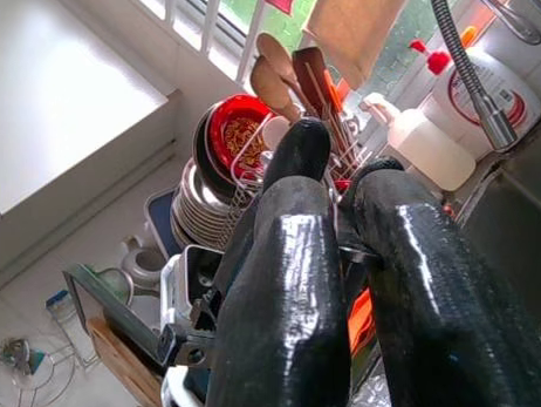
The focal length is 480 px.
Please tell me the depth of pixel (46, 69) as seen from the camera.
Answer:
around 1027 mm
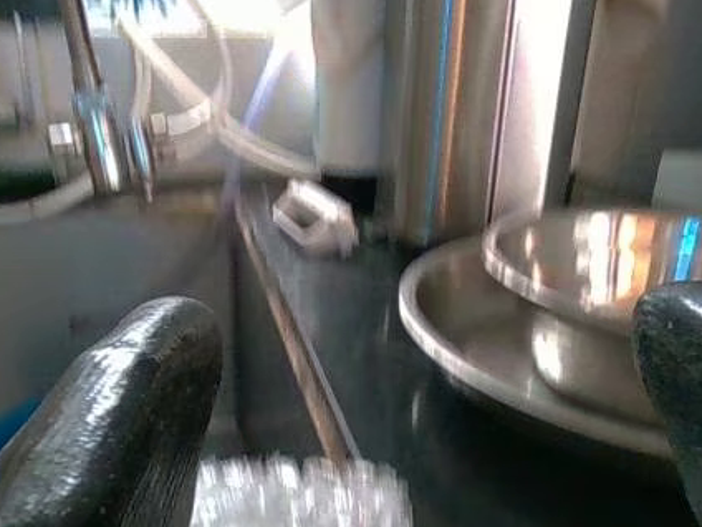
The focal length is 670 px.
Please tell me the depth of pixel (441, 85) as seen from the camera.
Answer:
around 376 mm
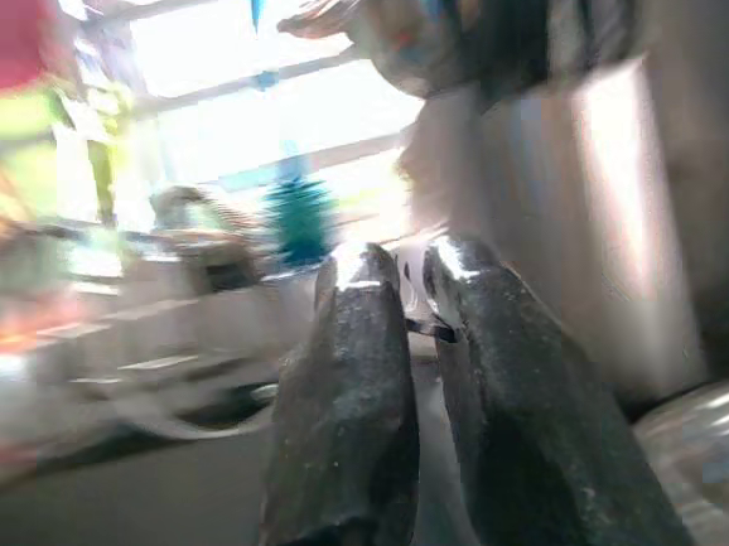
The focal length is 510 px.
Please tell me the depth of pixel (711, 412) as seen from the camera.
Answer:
around 241 mm
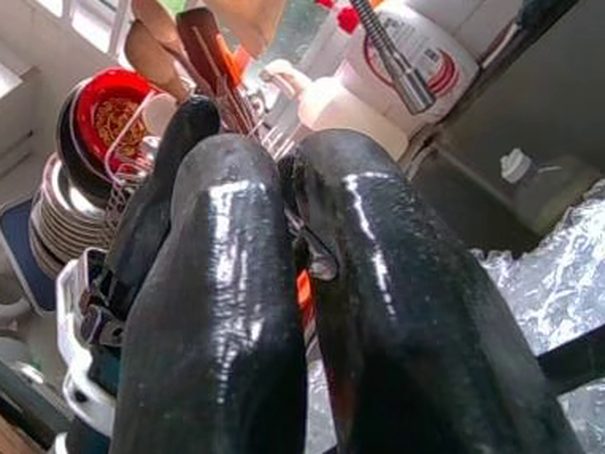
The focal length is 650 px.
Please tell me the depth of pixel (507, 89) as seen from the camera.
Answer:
around 611 mm
